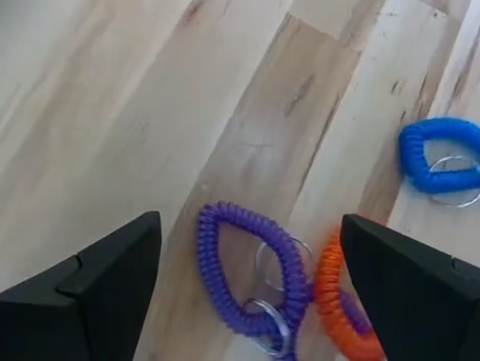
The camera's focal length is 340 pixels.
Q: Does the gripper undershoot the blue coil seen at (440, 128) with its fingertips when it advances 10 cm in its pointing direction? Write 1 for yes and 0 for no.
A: 0
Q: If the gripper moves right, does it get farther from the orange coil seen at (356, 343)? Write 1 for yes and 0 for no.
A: 0
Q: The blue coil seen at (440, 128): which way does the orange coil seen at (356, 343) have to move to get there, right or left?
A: right
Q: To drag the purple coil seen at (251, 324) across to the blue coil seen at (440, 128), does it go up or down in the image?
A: up
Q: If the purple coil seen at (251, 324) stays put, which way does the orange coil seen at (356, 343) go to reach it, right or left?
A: left
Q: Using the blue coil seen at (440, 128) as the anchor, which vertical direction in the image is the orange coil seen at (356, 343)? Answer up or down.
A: down
